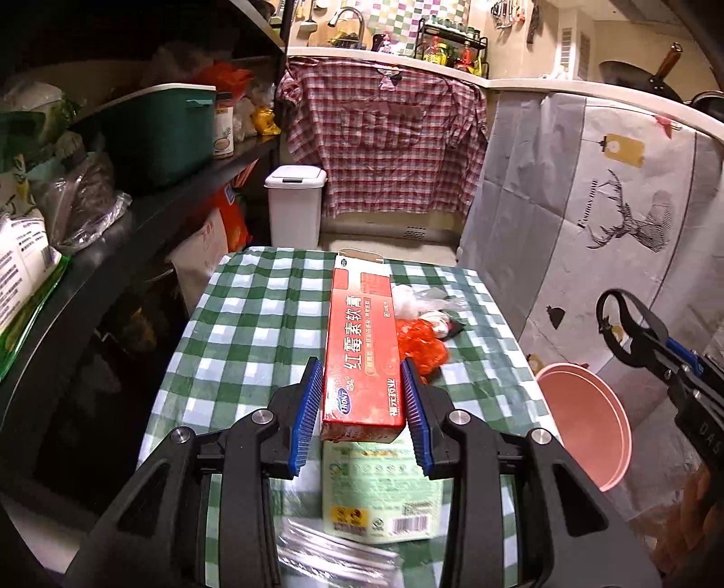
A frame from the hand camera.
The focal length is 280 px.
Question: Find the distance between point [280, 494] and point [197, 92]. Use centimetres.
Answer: Around 56 centimetres.

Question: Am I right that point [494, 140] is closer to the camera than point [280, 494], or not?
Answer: no

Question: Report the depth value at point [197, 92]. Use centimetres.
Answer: Close to 31 centimetres.

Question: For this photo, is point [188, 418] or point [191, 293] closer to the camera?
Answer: Should be point [188, 418].

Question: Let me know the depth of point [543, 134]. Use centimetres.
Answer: Depth: 58 centimetres.

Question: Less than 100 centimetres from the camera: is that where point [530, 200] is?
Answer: yes

